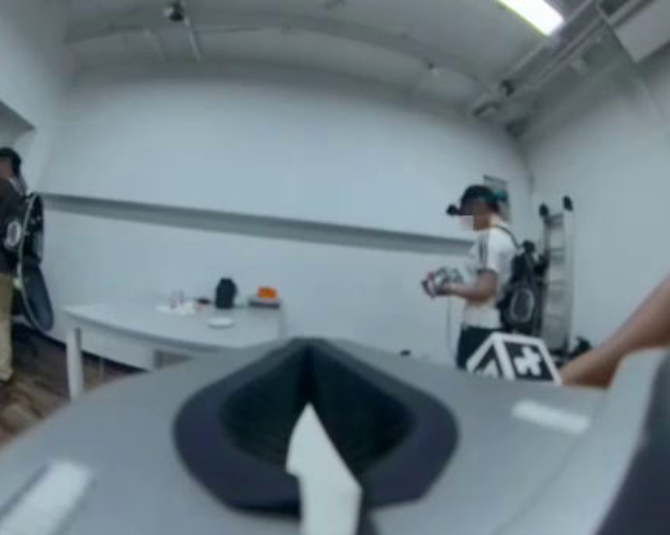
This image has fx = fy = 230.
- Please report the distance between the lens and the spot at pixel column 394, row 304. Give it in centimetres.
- It's 207.6 cm away.
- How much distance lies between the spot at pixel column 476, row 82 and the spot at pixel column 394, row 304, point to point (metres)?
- 2.400 m
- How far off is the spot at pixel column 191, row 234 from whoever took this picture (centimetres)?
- That's 169.0 cm.
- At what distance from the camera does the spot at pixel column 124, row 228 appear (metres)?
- Its depth is about 1.547 m.
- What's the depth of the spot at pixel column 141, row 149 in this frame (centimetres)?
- That's 147.2 cm.
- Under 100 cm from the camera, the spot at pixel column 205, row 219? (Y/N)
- N.
